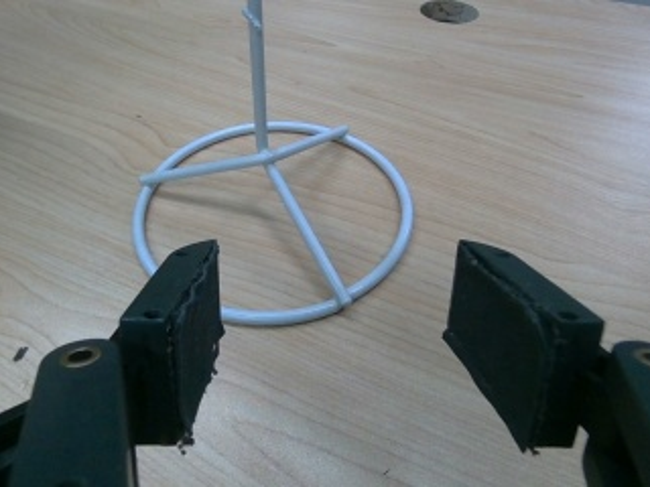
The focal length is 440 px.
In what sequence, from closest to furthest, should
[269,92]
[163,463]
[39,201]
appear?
[163,463] < [39,201] < [269,92]

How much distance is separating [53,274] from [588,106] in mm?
322

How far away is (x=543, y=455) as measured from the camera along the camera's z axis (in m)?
0.149

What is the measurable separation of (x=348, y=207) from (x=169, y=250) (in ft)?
0.292

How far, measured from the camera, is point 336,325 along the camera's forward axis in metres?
0.178

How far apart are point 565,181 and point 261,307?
175mm

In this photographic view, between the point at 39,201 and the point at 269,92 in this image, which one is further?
the point at 269,92

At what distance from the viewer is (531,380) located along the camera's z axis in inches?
3.01

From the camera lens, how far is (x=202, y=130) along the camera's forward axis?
0.860 ft

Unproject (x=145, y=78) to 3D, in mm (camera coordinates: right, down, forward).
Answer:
(-127, -116, 302)

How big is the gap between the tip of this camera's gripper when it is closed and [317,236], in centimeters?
9.8

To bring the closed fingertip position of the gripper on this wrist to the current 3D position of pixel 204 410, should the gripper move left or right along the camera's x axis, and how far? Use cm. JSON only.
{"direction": "left", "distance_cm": 4.5}

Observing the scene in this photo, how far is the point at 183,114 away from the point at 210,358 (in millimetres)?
220

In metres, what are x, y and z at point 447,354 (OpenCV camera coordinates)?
(0.047, 0.042, 0.172)

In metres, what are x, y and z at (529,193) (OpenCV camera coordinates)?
(0.105, -0.026, 0.234)

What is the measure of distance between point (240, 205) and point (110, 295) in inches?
2.92

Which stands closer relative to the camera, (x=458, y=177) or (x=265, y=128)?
(x=265, y=128)

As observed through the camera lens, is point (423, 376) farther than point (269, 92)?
No

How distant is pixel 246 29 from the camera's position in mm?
354

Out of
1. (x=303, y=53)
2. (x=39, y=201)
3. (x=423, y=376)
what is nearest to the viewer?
(x=423, y=376)

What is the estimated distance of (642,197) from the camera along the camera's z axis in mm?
234

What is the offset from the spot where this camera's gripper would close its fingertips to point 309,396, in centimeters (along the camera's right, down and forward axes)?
(-0.7, 4.9, 4.6)

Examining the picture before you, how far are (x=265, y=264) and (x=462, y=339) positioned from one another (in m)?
0.112

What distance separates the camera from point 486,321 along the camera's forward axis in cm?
9.0

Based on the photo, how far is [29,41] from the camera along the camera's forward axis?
33.6 cm

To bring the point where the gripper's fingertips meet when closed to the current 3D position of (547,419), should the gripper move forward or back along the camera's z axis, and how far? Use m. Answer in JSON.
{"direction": "back", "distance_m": 0.037}

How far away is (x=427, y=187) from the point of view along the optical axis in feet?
0.768
